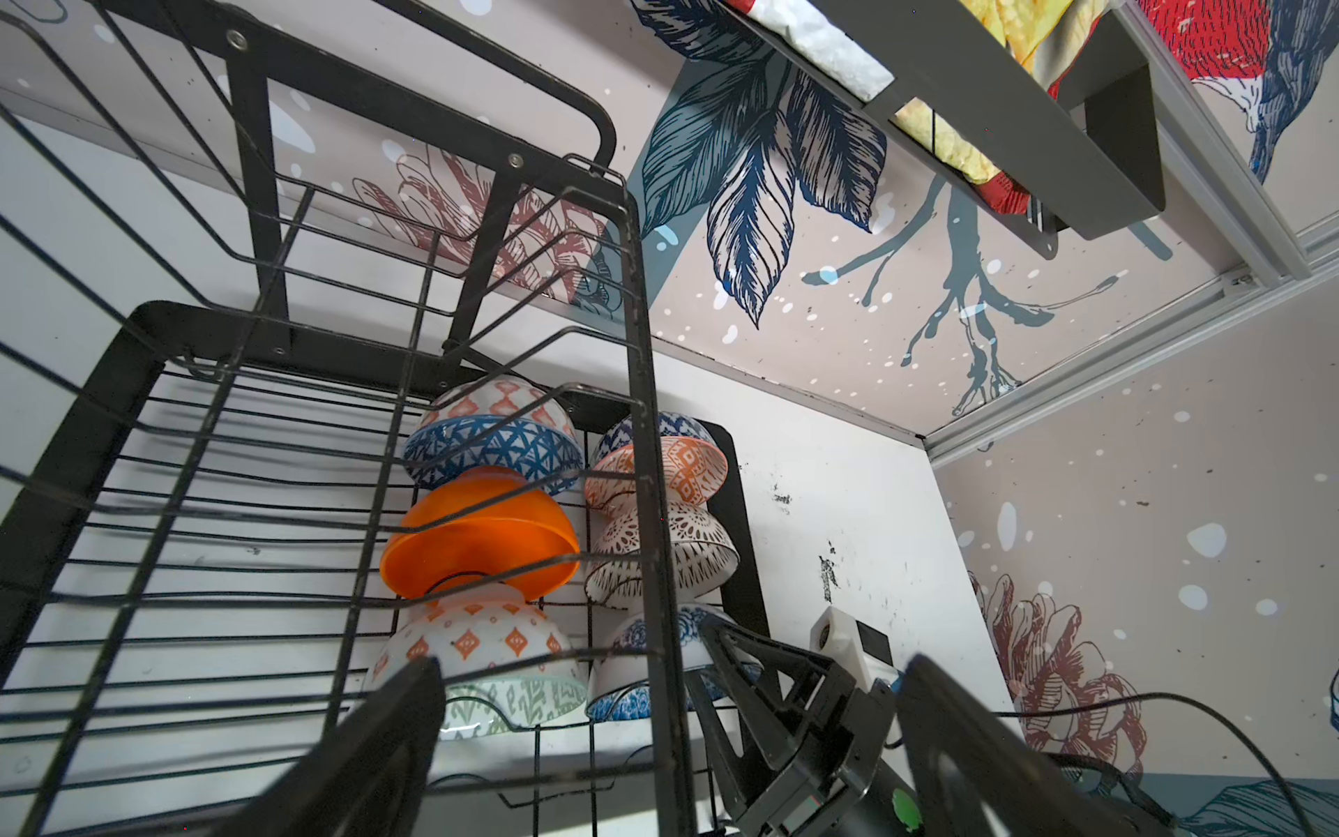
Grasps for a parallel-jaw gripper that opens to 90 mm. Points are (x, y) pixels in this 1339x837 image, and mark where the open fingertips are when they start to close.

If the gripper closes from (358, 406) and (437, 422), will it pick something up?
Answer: Yes

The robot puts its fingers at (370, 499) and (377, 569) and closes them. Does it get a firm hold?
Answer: No

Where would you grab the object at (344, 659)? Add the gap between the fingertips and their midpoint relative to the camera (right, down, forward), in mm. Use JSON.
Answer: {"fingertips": [[354, 454], [423, 463]], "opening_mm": 26, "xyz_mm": [-118, 20, 200]}

